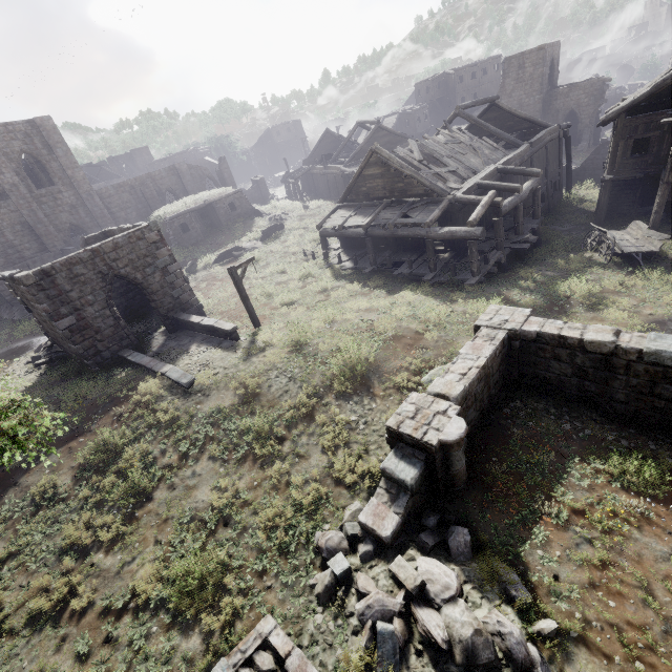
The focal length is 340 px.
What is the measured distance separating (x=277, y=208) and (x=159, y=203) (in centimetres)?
1234

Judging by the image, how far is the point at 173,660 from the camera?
6.15 meters

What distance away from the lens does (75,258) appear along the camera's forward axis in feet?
46.6

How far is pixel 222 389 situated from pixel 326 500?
19.3ft

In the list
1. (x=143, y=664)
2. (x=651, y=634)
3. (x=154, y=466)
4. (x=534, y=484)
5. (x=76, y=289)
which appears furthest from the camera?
(x=76, y=289)

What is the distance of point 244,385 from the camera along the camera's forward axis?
40.3 ft

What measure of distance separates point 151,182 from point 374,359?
34604 mm

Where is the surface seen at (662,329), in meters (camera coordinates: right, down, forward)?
(11.70, -0.24, 12.05)

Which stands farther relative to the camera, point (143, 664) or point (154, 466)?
point (154, 466)

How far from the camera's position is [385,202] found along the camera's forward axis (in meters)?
20.8

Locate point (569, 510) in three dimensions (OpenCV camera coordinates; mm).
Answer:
(5098, 3815, 7332)

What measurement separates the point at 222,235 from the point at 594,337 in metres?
30.1

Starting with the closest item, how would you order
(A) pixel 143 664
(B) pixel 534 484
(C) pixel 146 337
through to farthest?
1. (A) pixel 143 664
2. (B) pixel 534 484
3. (C) pixel 146 337

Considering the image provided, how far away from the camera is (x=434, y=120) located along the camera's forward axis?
57.3 m

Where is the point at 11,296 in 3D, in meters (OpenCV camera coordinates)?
(-23.00, -2.79, 23.78)

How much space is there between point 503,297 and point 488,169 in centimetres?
953

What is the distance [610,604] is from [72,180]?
4118 centimetres

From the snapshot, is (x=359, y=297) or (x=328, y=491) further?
(x=359, y=297)

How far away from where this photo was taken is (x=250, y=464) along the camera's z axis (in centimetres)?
984

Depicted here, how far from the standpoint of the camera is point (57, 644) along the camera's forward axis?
6.75 m

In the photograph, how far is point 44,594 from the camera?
7461 mm

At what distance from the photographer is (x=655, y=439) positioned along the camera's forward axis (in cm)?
846

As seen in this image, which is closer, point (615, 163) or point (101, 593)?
point (101, 593)
